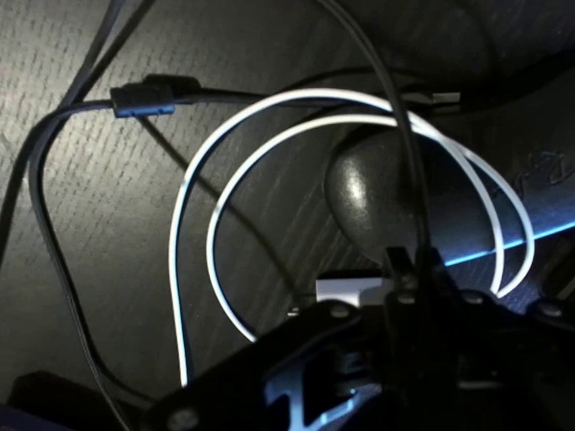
How far into the scene is the small dark connector at (140, 99), counting from the camera? Round it.
21 cm
is the small dark connector at (140, 99) thinner than 2.5 cm across
(Y/N)
Y
